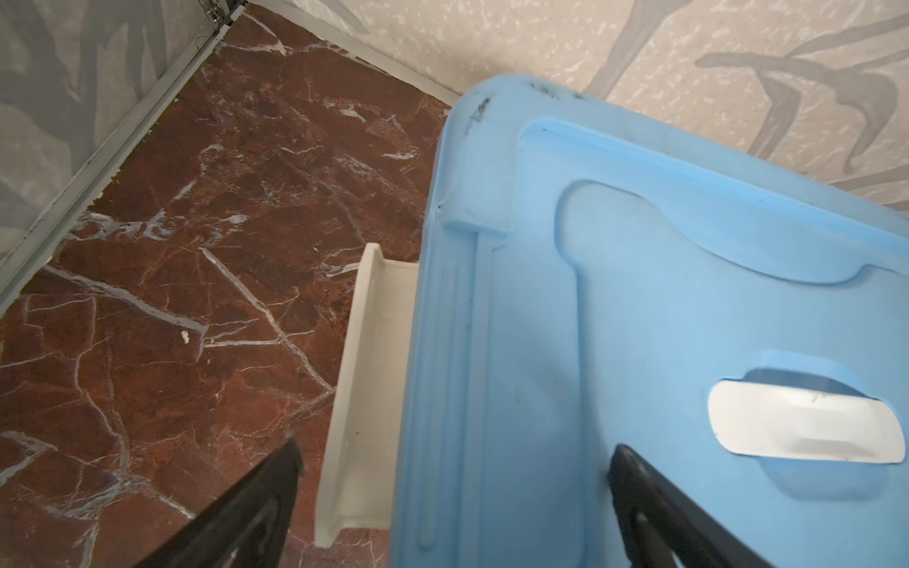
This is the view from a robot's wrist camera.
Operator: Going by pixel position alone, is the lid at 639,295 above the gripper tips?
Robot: yes
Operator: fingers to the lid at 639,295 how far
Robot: 0.089 meters
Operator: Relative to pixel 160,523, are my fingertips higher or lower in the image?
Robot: higher
